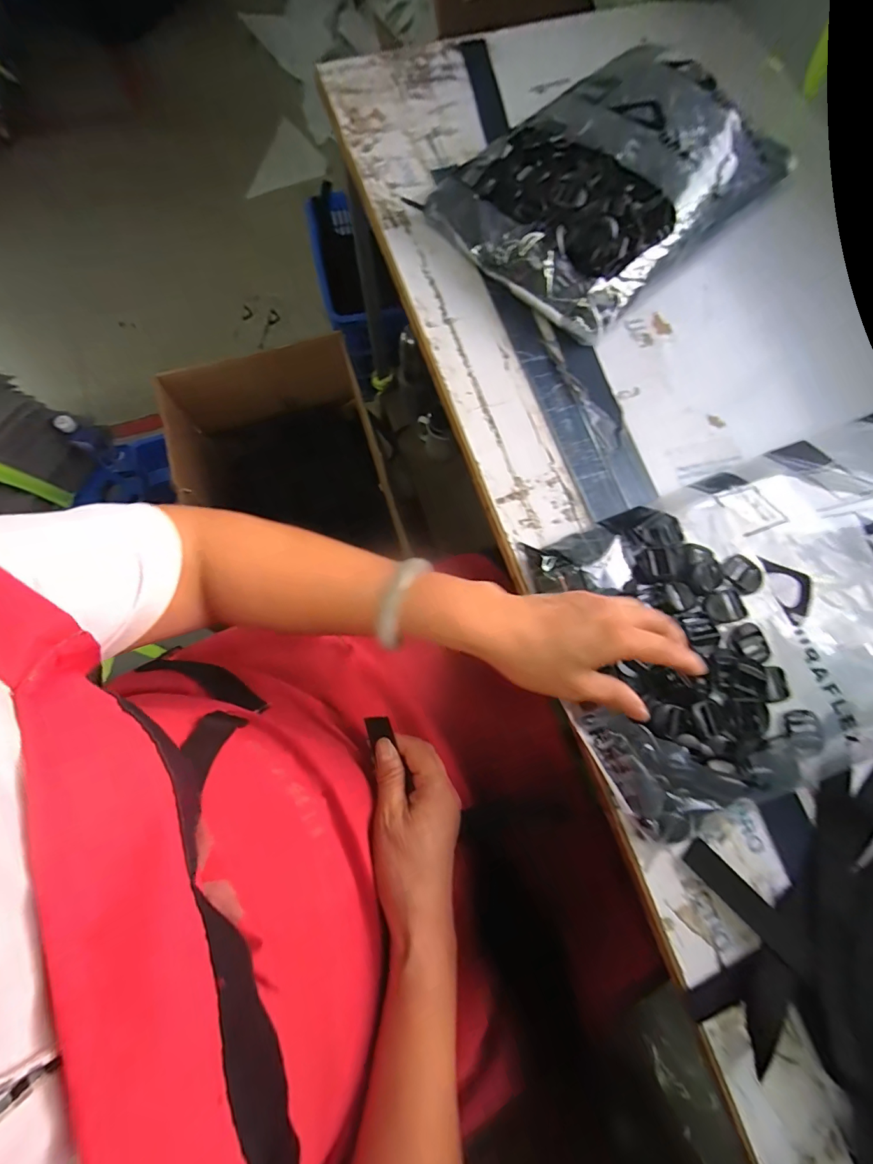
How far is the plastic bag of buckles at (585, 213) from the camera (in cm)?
49.4
